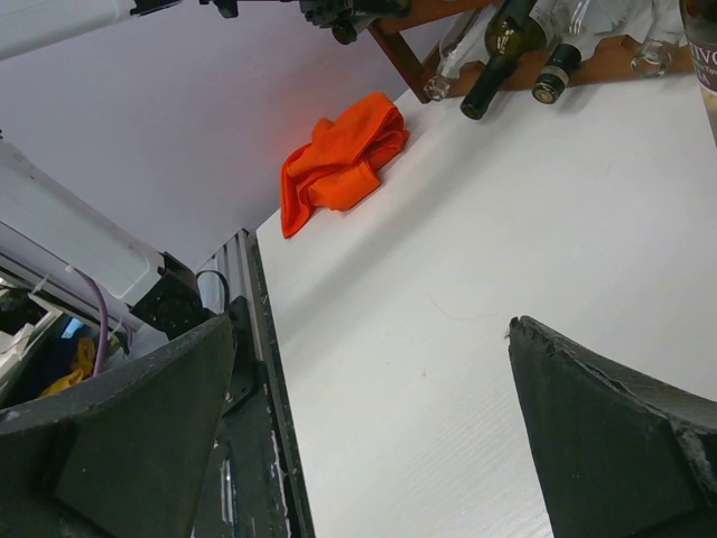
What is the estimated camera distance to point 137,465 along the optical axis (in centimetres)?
9.0

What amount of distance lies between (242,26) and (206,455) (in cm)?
73.6

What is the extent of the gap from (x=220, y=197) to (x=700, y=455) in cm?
85.1

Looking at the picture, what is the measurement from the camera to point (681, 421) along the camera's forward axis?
0.067m

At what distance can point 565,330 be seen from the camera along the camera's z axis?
0.349 meters

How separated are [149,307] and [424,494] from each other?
358 millimetres

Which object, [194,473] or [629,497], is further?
[194,473]

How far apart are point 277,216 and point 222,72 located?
0.782 feet

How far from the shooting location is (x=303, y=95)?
798 mm

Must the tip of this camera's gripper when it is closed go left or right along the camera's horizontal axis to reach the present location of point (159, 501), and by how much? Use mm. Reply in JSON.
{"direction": "left", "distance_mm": 44}

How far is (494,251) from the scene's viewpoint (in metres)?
0.444

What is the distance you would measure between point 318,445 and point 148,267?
26.6cm

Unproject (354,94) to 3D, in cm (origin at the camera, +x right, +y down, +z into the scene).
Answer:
(-0.6, -29.5, 81.9)

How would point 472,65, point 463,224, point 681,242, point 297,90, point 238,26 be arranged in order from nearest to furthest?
point 681,242 < point 463,224 < point 472,65 < point 238,26 < point 297,90

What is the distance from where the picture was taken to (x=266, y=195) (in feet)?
2.853

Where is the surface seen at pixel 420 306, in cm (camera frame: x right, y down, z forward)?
(6.0, 3.6, 46.5)

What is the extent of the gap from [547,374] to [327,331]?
1.421ft

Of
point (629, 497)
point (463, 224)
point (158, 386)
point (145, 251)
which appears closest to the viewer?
point (629, 497)

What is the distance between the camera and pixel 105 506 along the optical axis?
0.261 ft

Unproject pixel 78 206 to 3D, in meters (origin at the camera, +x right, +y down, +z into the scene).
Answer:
(-0.284, -0.063, 0.500)

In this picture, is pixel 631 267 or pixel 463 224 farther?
pixel 463 224

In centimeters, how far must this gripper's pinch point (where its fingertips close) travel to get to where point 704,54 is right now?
18.5

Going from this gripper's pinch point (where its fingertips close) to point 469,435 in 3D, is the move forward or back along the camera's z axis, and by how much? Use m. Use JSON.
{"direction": "forward", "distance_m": 0.200}

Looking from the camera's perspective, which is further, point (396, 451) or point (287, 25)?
point (287, 25)

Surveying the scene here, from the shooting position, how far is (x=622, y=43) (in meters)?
0.440

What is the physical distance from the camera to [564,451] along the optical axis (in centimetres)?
10.5

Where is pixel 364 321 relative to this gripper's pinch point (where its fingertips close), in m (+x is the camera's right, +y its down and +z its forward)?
(0.003, 0.037, 0.359)
